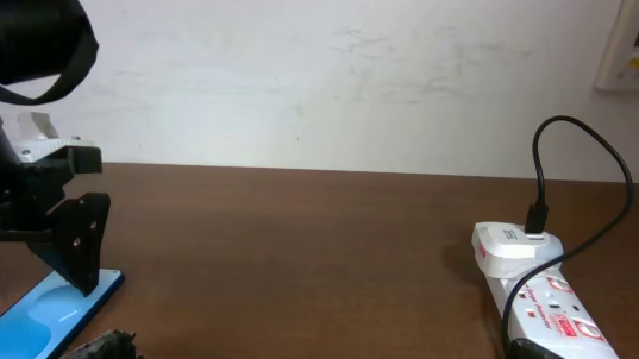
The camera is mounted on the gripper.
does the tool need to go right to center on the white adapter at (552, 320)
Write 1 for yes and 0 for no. 1
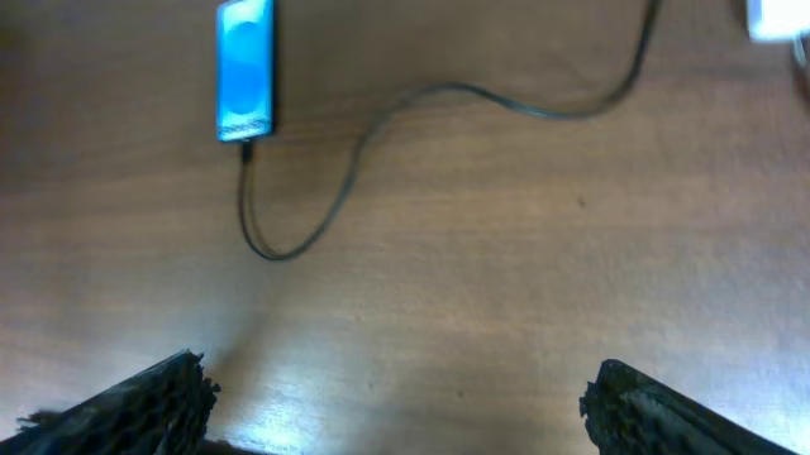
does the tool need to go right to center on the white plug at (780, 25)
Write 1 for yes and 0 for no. 1
